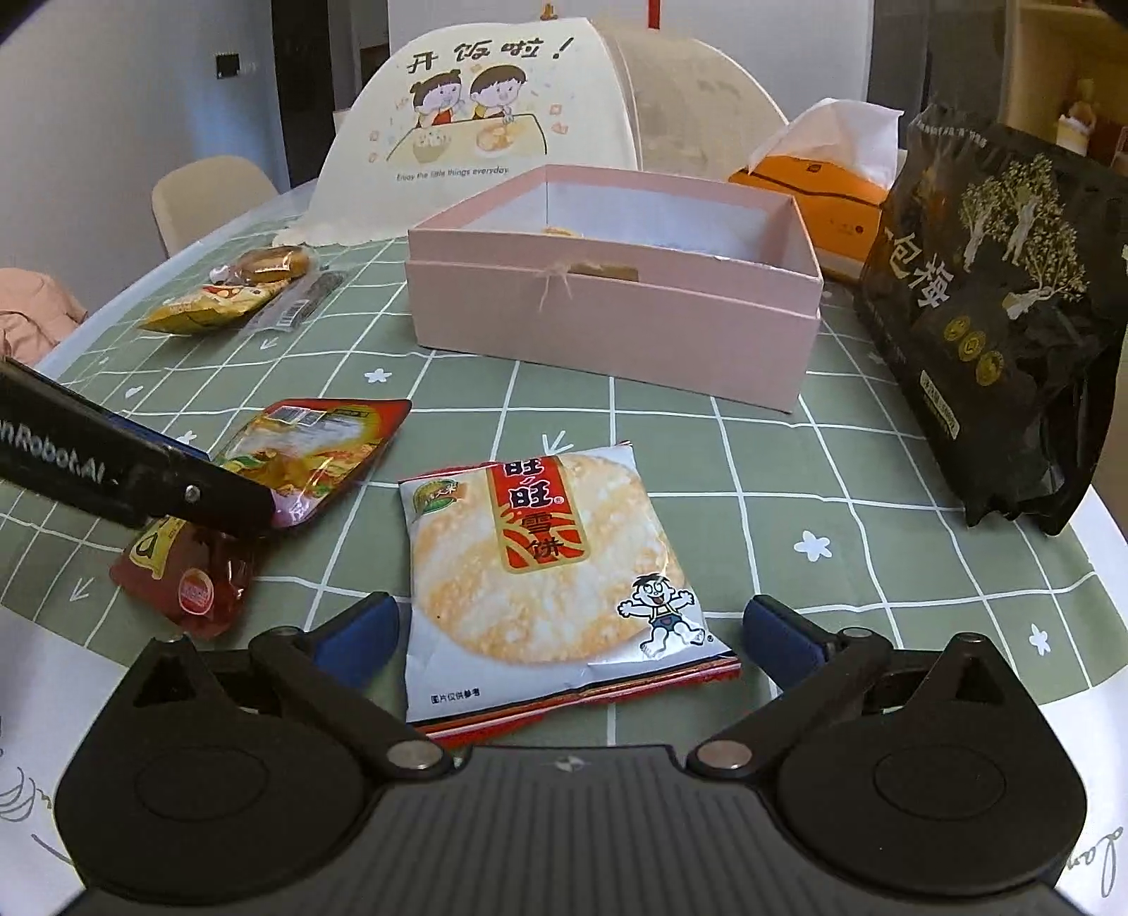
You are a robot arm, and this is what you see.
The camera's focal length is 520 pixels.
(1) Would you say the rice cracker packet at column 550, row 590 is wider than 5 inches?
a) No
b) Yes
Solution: a
